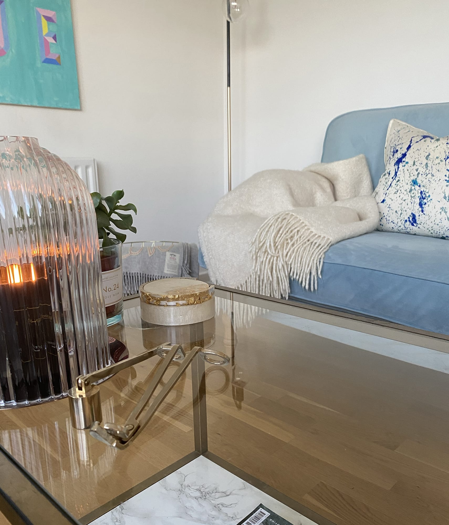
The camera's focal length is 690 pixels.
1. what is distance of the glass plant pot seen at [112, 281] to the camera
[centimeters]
Looks like 82 centimeters.
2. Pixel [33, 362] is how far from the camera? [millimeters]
Depth: 683 millimeters.
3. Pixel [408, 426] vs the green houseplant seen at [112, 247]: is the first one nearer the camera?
yep
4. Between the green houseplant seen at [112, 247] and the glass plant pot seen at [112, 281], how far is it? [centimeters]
Looks like 4 centimeters.
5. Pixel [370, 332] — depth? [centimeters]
Close to 81 centimeters.
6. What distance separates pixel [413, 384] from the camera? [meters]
Maybe 0.72 meters.
